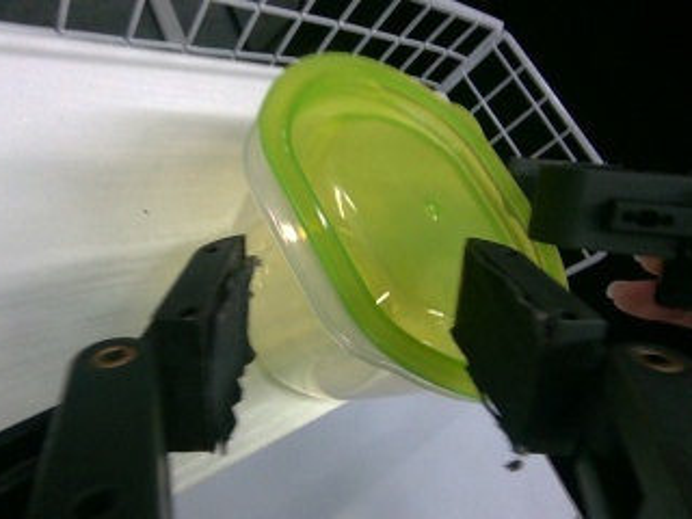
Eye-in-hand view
How far back from the lens is the spot at pixel (x=563, y=353)?
Answer: It's about 7.7 cm away.
The spot at pixel (x=368, y=491): how much farther than the spot at pixel (x=187, y=420)?
Answer: That's about 29.8 cm.
Distance of the spot at pixel (x=403, y=431) from the lens?
Answer: 42.9 cm, roughly.
closer to camera: the spot at pixel (x=89, y=418) or the spot at pixel (x=379, y=463)?
Answer: It looks like the spot at pixel (x=89, y=418) is nearer.
Could you estimate how far the spot at pixel (x=403, y=463) is from the camera?
Answer: 41.1 cm.
